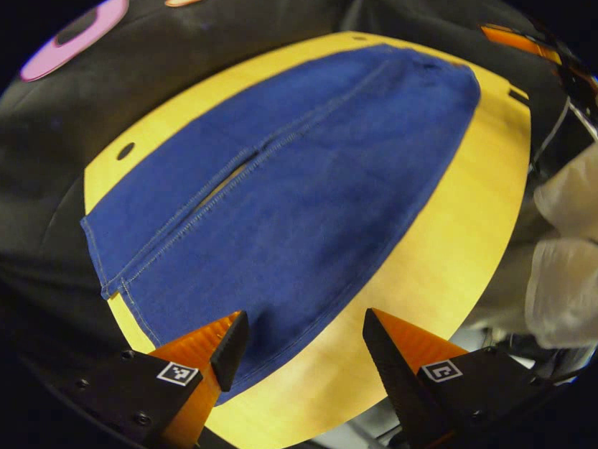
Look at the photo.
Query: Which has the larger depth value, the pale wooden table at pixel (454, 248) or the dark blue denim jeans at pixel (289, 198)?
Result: Looks like the dark blue denim jeans.
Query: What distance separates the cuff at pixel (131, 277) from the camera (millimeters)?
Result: Somewhere near 197 millimeters.
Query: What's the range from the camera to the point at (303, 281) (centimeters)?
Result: Approximately 17.5 centimeters.
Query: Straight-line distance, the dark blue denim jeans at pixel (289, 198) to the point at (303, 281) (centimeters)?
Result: Around 8.8 centimeters, point to point.
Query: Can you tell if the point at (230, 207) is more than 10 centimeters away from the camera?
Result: yep
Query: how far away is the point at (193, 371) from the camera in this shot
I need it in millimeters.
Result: About 63 millimeters from the camera.
